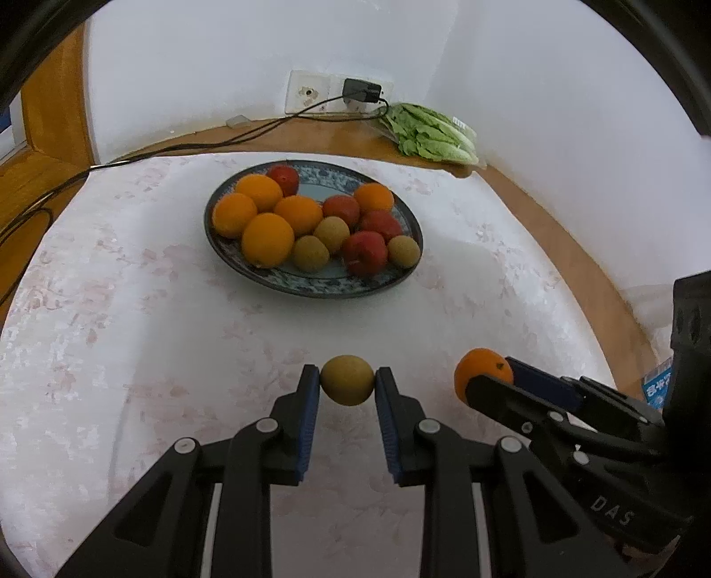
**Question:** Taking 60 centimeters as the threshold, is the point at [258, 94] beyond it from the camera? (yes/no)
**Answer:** No

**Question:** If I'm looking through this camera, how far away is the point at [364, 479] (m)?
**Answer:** 0.117 meters

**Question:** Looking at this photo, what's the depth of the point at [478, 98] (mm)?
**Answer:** 458 millimeters

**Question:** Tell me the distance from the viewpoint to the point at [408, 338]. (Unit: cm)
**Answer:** 17.5 centimeters

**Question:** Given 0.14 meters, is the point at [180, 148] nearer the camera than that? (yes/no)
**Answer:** No

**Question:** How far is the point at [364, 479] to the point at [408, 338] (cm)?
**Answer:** 9.4 centimeters

